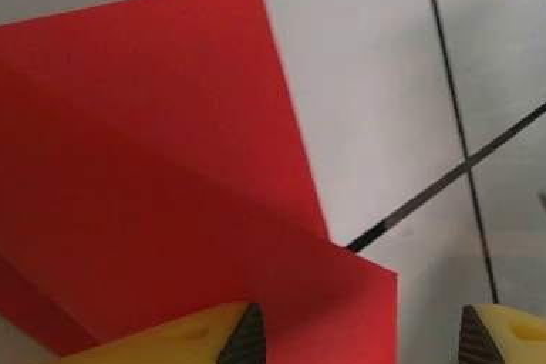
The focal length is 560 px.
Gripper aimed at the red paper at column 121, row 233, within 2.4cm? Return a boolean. False
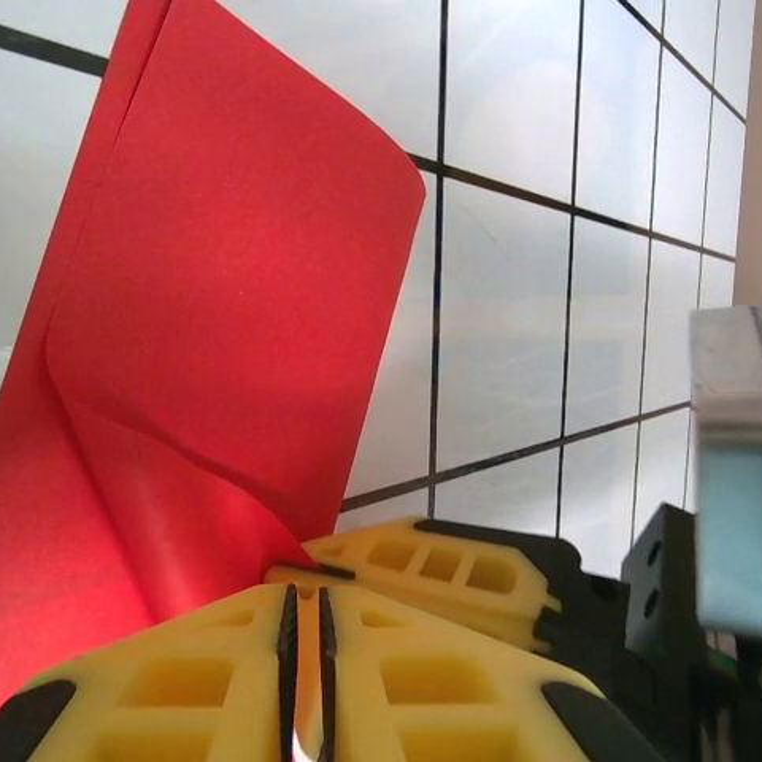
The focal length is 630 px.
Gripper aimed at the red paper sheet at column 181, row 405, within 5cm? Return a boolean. True
